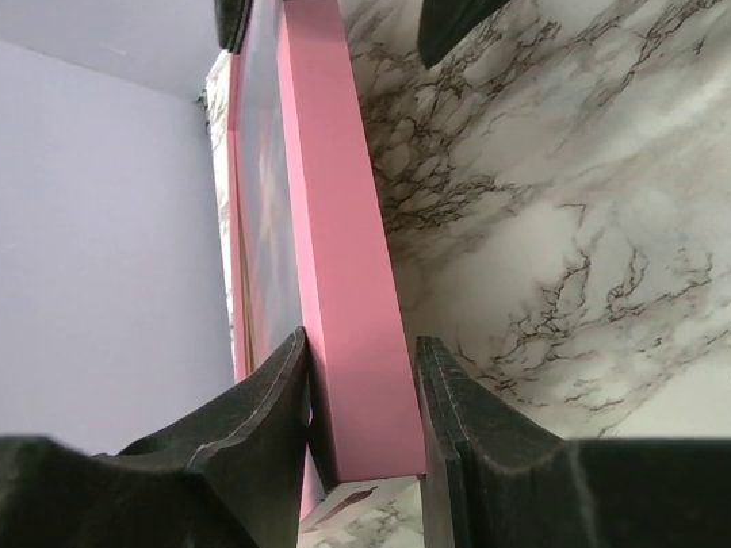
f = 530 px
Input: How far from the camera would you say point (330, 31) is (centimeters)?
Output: Its depth is about 17.6 centimeters.
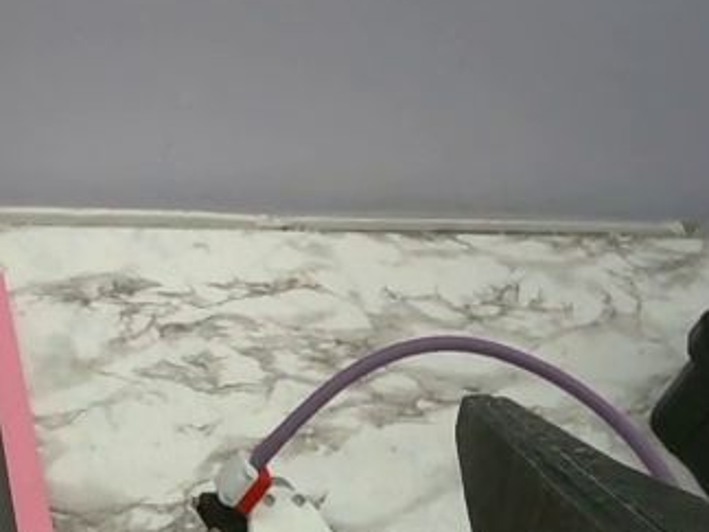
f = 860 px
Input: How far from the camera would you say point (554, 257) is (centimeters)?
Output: Its depth is about 91.2 centimeters.
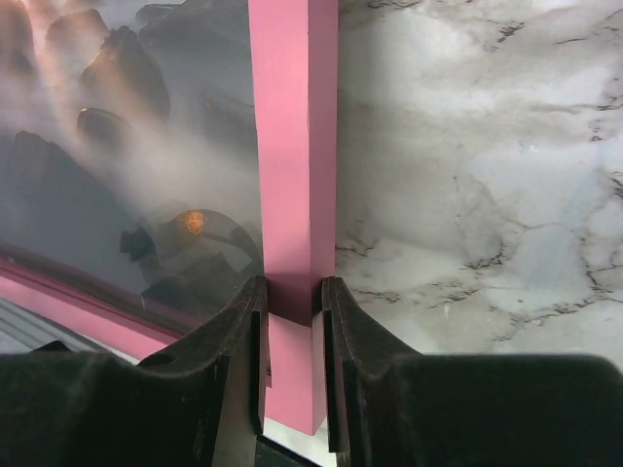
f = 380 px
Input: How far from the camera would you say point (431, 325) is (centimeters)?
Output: Its depth is about 18.2 centimeters.
